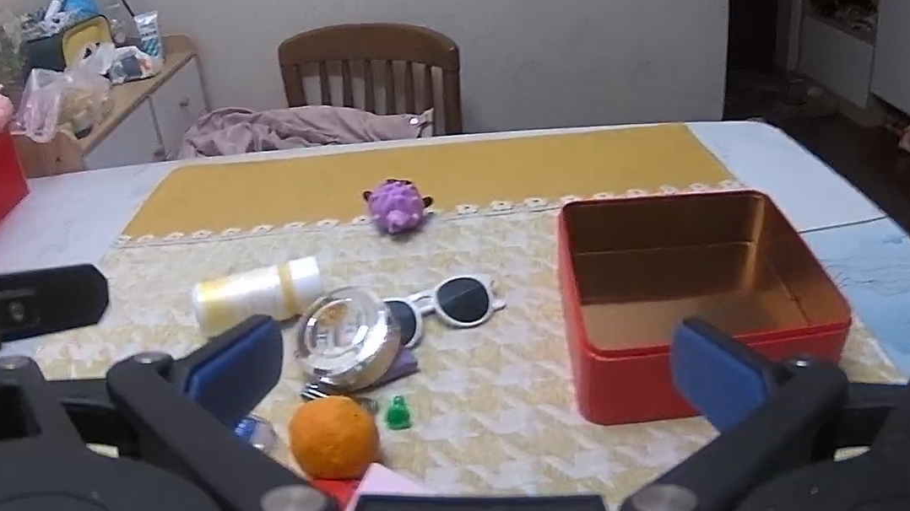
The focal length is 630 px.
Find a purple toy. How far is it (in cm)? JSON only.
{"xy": [397, 210], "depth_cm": 57.9}
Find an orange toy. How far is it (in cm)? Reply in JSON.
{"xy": [333, 436], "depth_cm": 32.2}
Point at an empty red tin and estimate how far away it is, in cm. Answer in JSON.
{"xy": [699, 301], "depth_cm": 46.8}
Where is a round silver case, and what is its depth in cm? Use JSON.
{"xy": [344, 336], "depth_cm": 41.7}
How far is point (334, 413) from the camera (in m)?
0.33
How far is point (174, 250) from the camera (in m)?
0.59
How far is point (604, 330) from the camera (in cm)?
45.0
